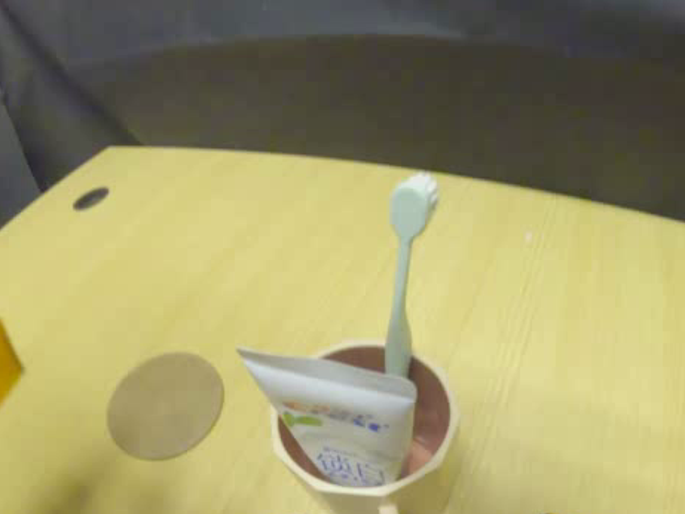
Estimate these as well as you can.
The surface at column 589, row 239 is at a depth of 377 millimeters.
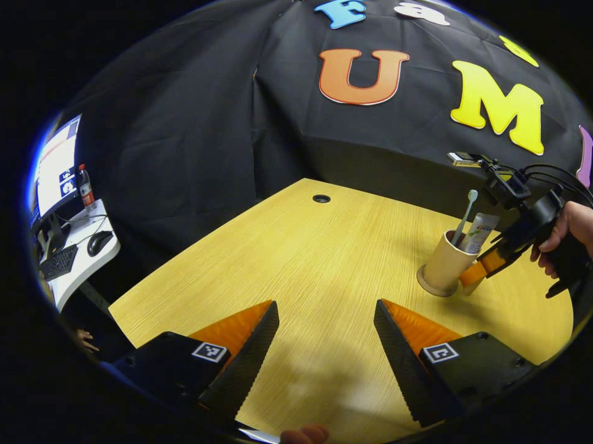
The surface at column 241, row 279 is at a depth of 299 millimeters.
